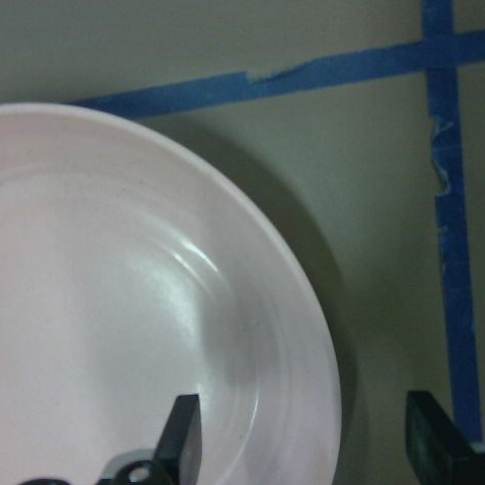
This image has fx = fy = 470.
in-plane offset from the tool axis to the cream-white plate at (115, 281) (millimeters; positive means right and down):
-71, -41
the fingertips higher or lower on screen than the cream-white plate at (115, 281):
lower
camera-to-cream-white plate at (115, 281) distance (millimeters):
183
